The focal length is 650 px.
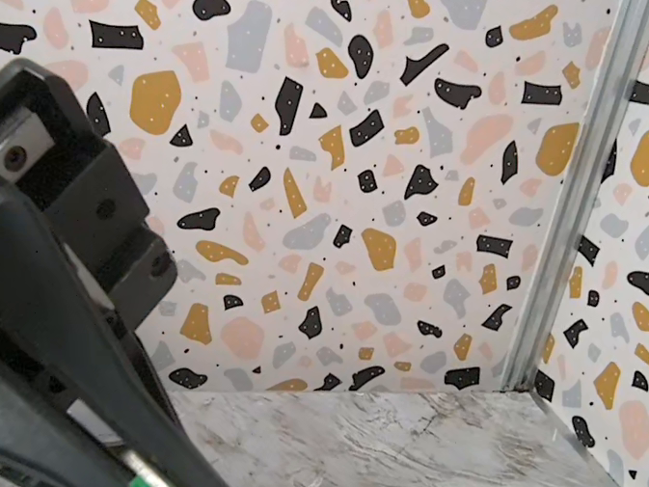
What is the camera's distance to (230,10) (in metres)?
0.721

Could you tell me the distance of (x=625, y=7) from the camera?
0.808 metres

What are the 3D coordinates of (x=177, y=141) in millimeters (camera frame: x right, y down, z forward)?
(-169, -105, 749)

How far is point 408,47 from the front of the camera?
0.778 meters

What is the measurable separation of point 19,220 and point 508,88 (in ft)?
2.509

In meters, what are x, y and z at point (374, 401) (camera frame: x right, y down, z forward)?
(0.062, 0.191, 0.814)

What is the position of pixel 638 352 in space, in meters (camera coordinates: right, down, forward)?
(0.367, 0.123, 0.769)

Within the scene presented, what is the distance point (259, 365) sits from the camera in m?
0.867

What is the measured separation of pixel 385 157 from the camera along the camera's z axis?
0.814m

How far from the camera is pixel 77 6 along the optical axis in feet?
2.243

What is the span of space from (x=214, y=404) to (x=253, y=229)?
0.205m

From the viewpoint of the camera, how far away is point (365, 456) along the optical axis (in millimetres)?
708

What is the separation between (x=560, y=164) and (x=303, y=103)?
0.348 m

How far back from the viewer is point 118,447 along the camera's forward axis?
0.391 ft

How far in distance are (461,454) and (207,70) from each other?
49.9 cm

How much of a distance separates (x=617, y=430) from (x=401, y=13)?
1.732ft

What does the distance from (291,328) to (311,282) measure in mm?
66

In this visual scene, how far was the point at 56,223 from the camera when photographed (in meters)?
0.158
